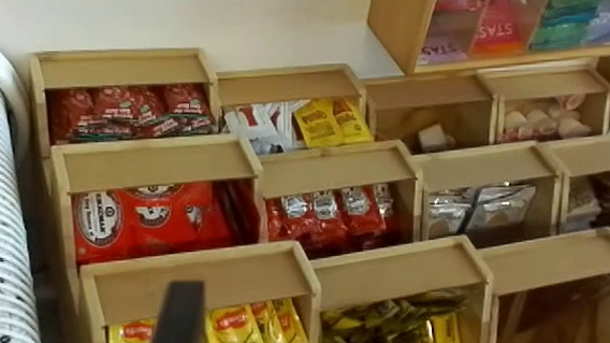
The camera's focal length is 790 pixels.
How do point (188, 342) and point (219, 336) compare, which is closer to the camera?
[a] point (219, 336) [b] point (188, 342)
b

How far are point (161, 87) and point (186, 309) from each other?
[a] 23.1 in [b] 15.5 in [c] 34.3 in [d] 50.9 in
a

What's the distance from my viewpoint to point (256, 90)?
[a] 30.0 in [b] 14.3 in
a

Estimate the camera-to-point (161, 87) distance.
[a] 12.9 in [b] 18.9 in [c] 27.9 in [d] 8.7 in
c

